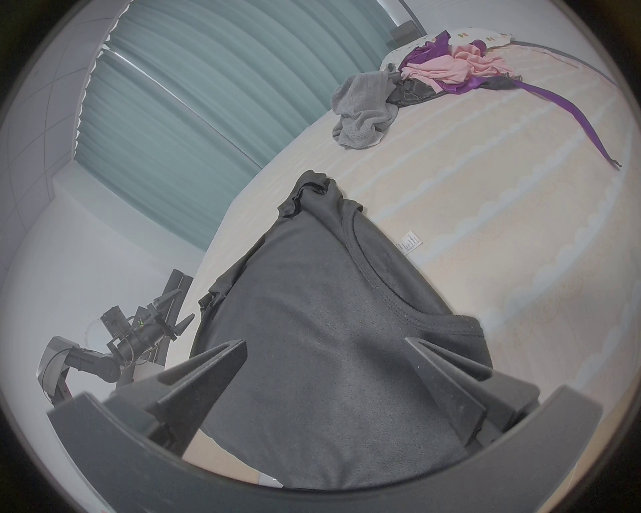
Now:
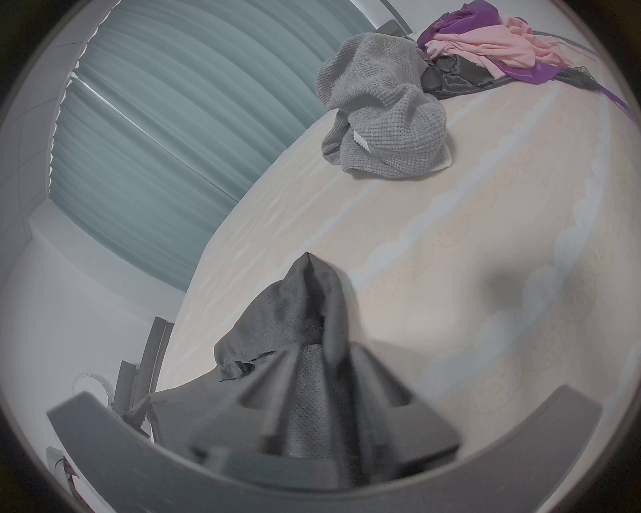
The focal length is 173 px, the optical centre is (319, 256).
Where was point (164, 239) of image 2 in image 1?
[190, 199]
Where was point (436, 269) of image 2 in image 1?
[358, 172]
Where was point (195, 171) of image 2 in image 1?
[225, 139]
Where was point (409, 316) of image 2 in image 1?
[348, 184]
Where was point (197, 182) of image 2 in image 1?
[225, 149]
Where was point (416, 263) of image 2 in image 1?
[353, 172]
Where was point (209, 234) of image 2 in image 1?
[232, 196]
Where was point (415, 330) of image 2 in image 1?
[348, 186]
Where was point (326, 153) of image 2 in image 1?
[334, 135]
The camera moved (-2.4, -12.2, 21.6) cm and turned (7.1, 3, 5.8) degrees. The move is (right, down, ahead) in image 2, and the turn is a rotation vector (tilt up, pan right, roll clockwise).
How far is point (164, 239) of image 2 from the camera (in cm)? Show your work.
Match in image 1: (190, 199)
Lens distortion: too large to triangulate
Depth by eye ≈ 141.9 cm
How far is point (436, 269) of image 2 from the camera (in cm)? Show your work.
Match in image 1: (358, 172)
Lens distortion: too large to triangulate
Depth by eye ≈ 8.3 cm
